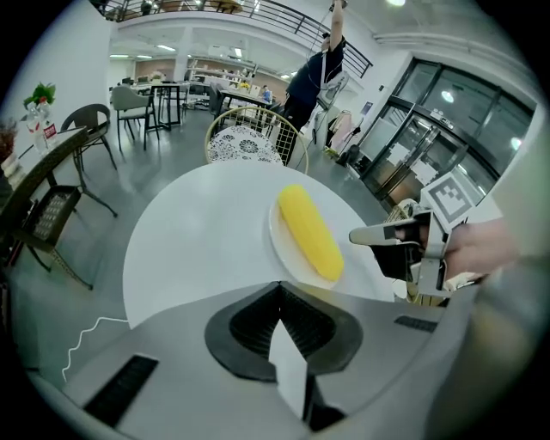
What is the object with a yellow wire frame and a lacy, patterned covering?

It is a chair.

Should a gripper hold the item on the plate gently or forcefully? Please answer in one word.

Gently

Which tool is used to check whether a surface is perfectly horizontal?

A spirit level.

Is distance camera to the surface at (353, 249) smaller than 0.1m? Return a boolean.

False

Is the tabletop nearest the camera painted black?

No, it is white.

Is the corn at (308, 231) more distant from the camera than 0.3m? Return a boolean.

False

